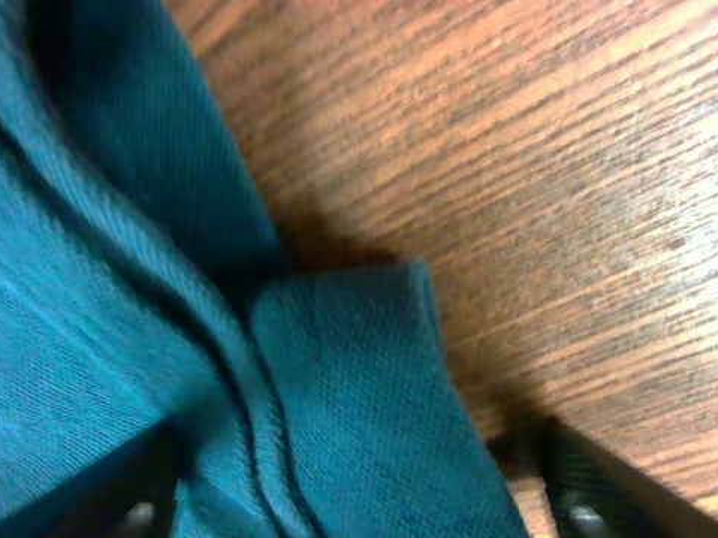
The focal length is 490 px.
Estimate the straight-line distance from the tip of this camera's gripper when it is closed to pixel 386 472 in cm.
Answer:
1.7

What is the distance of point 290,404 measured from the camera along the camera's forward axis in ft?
0.266

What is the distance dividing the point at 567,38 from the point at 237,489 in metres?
0.094

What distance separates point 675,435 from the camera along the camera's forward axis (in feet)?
0.300

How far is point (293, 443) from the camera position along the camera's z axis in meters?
0.084

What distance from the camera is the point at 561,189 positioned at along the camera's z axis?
0.078m

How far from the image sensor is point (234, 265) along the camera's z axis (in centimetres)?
8.6

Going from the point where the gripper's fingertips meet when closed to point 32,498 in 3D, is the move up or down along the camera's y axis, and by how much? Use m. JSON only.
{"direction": "down", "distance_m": 0.018}

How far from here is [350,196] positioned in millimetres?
82

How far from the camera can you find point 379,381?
0.241 feet

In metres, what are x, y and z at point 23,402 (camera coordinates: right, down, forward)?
(-0.068, 0.027, 0.099)

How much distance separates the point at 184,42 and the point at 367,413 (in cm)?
6.5

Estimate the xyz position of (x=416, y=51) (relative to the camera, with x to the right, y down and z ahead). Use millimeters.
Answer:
(9, -33, 73)

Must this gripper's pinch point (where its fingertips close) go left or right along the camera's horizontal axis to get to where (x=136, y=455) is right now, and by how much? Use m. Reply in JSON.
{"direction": "left", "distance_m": 0.037}

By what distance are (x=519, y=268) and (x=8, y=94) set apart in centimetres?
8.7

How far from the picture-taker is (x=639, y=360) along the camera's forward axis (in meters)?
0.087

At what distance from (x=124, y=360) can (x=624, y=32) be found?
0.319 ft

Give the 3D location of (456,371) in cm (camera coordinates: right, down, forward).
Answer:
(1.9, 2.0, 9.2)

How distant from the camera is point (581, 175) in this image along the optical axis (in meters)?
0.076

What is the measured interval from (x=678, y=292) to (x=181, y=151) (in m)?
0.087

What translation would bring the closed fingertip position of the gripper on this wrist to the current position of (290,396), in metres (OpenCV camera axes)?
(-0.013, -0.013, -0.014)

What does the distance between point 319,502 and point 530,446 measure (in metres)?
0.043
